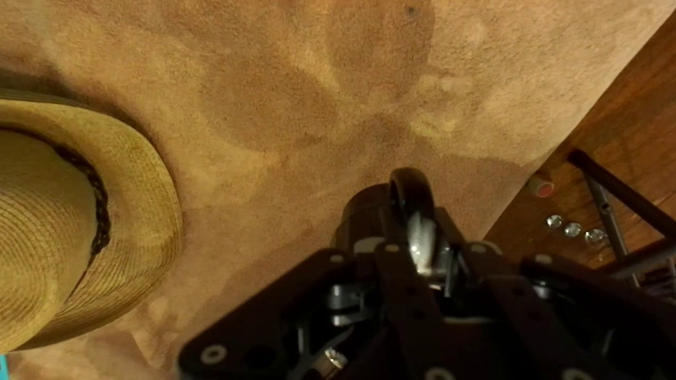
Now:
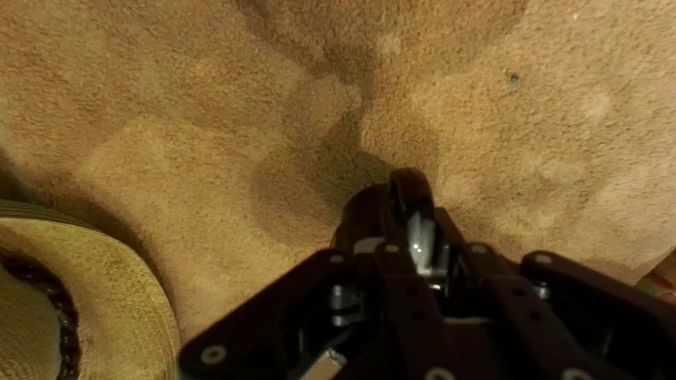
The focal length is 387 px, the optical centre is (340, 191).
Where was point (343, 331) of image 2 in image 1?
on the gripper
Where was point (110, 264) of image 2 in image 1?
[130, 149]
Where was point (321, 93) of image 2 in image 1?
[274, 22]
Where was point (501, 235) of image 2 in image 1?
[416, 136]
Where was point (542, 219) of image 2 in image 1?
[445, 124]
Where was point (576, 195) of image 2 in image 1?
[469, 104]
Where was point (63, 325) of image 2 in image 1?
[98, 199]
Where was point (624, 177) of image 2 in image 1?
[503, 89]
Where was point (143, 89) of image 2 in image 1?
[149, 19]
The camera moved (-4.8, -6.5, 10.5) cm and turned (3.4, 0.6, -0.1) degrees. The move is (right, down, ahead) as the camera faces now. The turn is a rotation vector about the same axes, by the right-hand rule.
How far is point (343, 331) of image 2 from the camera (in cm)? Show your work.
Same point in image 1: it moves with the camera, so can't triangulate
Depth by eye ≈ 12.2 cm
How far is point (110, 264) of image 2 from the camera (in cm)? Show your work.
Same point in image 1: (130, 149)
Lens distortion: small
With the camera's turn undone = (130, 149) rotated by (-3.4, -0.6, 0.1) degrees = (126, 172)
Disparity in y = 172 - 264 = -92 px
Pixels from centre = 172 - 191 = -19 px
Depth = (focal length * move down - pixels from centre * move ahead) / disparity = (387 * (-6.5) - (-19) * 10.5) / (-92) = (-2515.5 - (-199.5)) / (-92) = -2316 / (-92) = 25.2 cm
